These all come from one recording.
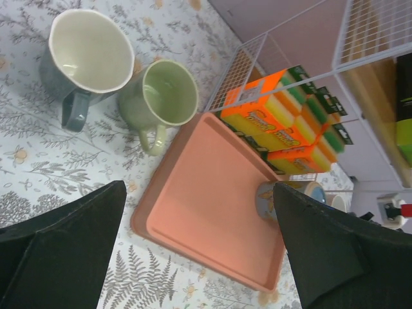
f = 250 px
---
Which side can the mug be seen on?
Left
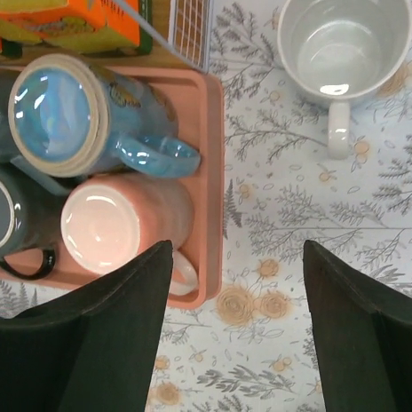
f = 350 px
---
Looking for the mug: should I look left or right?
Right
